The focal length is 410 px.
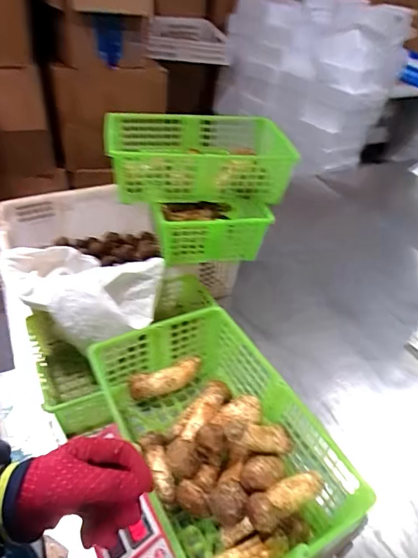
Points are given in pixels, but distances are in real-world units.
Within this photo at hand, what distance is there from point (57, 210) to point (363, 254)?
81.0 cm

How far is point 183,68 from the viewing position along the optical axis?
233.2 centimetres

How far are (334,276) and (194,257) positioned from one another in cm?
41.8

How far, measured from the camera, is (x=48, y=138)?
1.863 m

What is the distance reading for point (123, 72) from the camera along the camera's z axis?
165.4 cm

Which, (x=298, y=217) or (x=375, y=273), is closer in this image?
(x=375, y=273)

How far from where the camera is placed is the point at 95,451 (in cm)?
37.8

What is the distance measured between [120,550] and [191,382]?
0.770ft

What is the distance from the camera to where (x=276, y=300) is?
0.998m

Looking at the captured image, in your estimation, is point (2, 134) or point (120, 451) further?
point (2, 134)

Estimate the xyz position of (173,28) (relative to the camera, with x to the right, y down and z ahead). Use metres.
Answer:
(-0.189, -1.345, 2.210)

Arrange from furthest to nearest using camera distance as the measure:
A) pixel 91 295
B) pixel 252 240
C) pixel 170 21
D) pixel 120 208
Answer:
pixel 170 21 → pixel 120 208 → pixel 252 240 → pixel 91 295

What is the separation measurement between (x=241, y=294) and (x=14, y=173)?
143.0 centimetres

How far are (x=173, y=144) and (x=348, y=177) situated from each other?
948mm

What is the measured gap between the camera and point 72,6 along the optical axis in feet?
4.949

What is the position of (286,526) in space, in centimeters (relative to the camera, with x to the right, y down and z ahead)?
(8.6, 27.2, 45.2)

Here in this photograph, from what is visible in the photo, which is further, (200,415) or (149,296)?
(149,296)

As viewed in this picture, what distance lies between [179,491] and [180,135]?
70.5cm

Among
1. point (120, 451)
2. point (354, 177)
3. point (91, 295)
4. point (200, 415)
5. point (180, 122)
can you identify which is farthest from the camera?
point (354, 177)

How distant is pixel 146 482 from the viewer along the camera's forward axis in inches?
14.78

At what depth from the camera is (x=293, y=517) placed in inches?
17.94

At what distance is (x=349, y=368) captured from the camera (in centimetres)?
84.5

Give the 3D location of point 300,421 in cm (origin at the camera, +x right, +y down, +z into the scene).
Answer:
(11.7, 18.2, 52.5)
